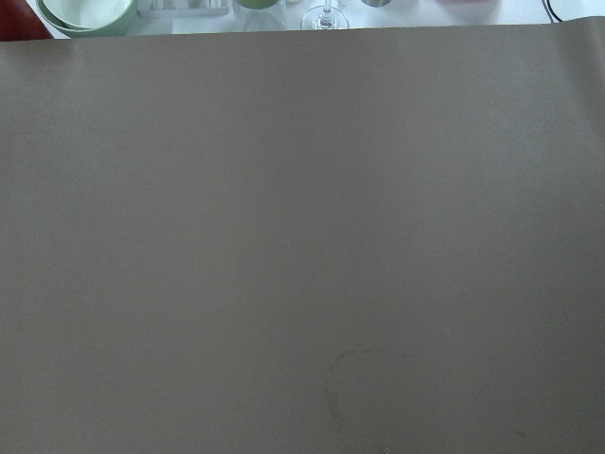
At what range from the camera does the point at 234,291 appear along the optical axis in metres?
0.44

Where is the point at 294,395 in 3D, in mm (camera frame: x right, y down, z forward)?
(-8, 156, 412)

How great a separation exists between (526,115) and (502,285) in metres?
0.20

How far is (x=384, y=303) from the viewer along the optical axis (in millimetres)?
438

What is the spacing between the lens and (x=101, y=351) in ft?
1.37

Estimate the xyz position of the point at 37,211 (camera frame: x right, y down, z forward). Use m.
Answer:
(-0.274, -0.019, 0.453)

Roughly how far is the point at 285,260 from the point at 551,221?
11.18 inches

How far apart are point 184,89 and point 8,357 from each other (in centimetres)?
32.5

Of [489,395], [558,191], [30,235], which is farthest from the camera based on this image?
[558,191]

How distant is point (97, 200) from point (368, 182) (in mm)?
285

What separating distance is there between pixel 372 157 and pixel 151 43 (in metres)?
0.29

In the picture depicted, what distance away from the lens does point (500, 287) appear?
17.53 inches

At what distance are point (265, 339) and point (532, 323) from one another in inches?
10.44

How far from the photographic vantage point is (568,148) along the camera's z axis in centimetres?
48.9

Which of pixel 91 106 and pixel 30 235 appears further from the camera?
pixel 91 106

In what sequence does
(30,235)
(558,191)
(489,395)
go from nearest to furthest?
(489,395), (30,235), (558,191)

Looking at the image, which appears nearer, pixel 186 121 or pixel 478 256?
pixel 478 256

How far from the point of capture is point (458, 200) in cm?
46.9

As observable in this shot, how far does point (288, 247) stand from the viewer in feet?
1.48

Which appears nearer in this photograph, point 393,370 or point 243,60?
point 393,370

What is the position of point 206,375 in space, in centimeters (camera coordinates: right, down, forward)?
(-9.1, 13.7, 41.5)

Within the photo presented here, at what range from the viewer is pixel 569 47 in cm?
52.4

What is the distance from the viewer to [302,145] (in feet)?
1.58
